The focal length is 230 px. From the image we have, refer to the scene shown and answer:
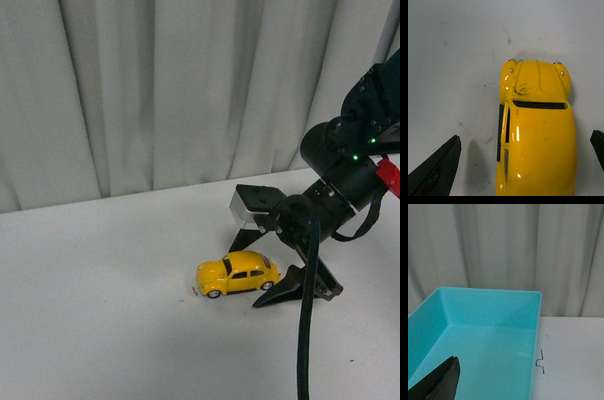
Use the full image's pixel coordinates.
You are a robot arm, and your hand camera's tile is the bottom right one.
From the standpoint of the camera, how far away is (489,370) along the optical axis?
0.430 meters

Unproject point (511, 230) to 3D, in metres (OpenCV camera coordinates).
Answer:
(0.011, -0.149, 0.481)

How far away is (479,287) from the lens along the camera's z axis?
1.860 feet

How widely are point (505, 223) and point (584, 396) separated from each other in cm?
36.6

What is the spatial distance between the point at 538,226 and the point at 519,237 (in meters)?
0.047

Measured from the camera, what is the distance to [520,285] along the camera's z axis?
1.803 feet

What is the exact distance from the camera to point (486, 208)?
1.505ft

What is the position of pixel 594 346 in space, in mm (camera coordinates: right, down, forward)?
(196, 99, 483)

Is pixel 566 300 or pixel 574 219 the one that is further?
pixel 566 300

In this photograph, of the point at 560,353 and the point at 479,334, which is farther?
the point at 479,334

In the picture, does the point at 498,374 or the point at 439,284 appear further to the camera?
the point at 439,284

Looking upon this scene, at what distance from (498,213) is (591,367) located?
14.18 inches

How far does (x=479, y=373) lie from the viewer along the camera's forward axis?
0.426 meters

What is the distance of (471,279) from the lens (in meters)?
0.560

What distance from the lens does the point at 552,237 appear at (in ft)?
1.550

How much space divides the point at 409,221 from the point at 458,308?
0.701ft

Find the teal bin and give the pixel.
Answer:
[490, 308]

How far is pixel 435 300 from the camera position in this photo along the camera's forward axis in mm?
516
